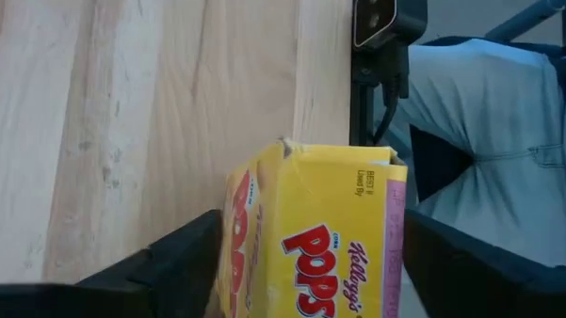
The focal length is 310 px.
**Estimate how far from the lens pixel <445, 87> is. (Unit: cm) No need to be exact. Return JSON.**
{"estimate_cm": 56}

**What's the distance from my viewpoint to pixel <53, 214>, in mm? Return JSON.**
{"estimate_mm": 165}

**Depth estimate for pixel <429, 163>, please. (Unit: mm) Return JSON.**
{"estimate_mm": 639}

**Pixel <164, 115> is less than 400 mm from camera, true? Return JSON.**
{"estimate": true}

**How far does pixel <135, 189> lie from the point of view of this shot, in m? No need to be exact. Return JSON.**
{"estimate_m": 0.18}

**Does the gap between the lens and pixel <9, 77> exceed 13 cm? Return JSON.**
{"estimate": true}

